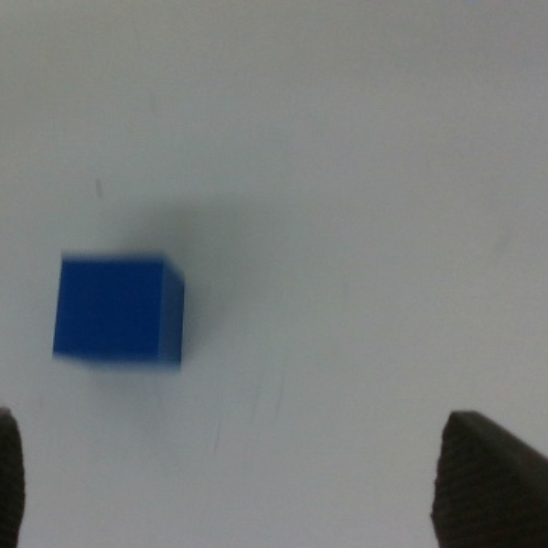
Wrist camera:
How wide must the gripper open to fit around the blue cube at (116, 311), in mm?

~63 mm

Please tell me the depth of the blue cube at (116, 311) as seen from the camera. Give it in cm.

~30.8 cm

